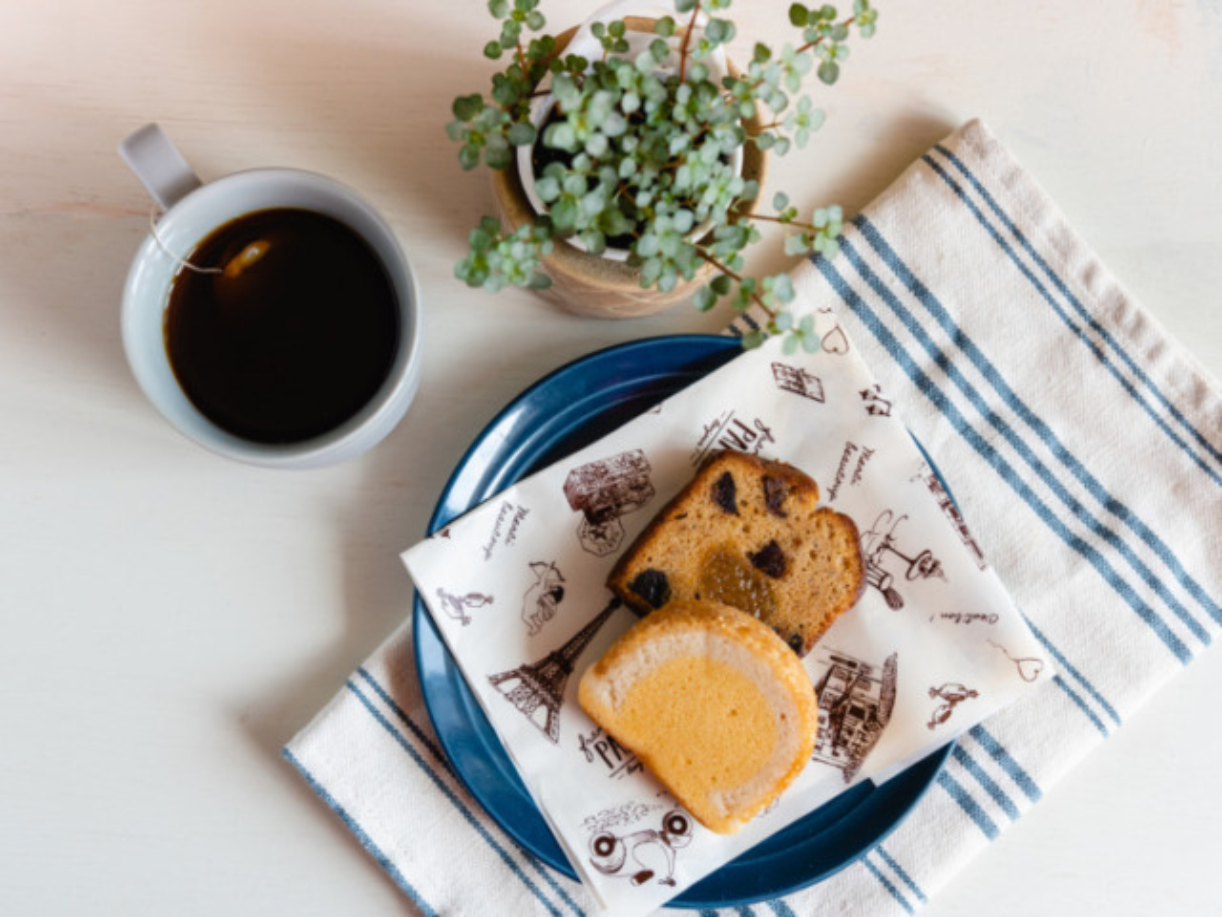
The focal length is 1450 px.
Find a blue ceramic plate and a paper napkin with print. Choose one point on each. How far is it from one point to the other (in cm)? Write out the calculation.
Blue ceramic plate: pixel (461, 713), depth ≈ 43.9 cm
Paper napkin with print: pixel (858, 663), depth ≈ 43.6 cm
Difference across the image ≈ 12.0 cm
Depth difference = 43.9 - 43.6 = 0.3 cm
Straight-line distance = √(difference across the image² + depth difference²) = √(12.0² + 0.3²) = 12.0 cm
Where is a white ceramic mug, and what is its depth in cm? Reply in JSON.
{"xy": [205, 220], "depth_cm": 40.5}
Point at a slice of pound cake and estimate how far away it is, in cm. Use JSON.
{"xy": [749, 549], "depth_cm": 43.1}
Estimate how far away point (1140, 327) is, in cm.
45.9
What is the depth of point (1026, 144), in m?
0.47
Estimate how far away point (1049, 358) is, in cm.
46.1
